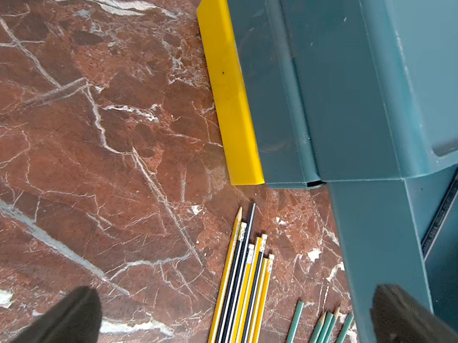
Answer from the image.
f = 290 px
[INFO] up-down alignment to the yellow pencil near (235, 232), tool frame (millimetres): 150 down
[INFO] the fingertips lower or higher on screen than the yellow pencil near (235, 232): lower
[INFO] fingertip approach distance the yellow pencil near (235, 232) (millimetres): 185
